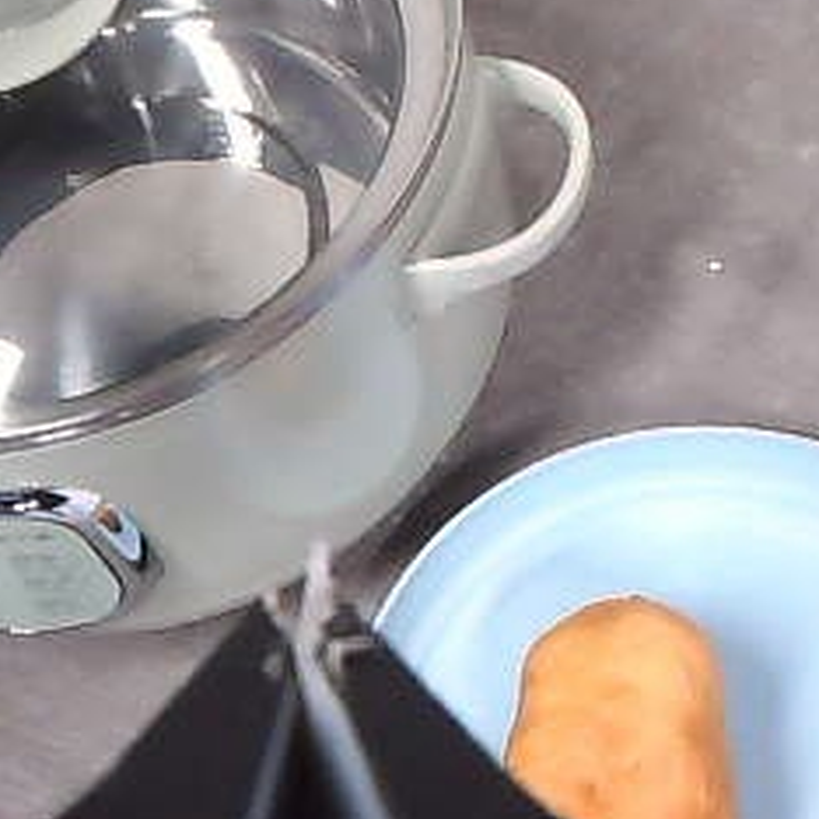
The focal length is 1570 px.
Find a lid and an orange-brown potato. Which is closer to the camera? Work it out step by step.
Lid: at (162, 134), depth ≈ 54.8 cm
Orange-brown potato: at (621, 729), depth ≈ 39.0 cm
Depths: 39.0 < 54.8
Closer: orange-brown potato
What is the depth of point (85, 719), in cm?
48.2
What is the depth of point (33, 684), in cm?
49.1
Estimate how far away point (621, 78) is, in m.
0.566
